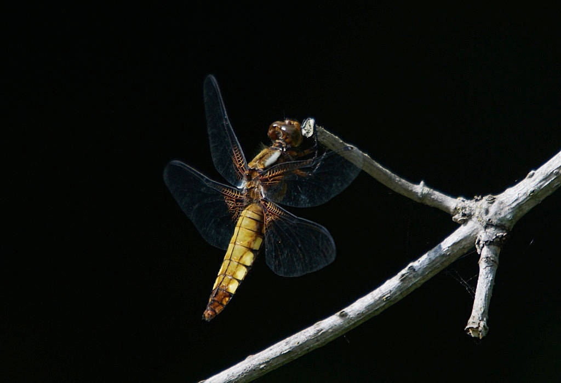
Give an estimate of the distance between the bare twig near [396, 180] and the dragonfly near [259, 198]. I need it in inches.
They're about 1.2 in apart.
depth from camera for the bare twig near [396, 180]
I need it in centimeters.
Roughly 15.1 cm.
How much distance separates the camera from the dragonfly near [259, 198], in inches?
It's roughly 6.5 in from the lens.
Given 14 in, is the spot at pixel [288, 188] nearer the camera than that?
Yes
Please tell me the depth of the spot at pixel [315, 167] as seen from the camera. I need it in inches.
It's about 6.1 in away.
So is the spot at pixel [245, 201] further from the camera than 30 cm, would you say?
No
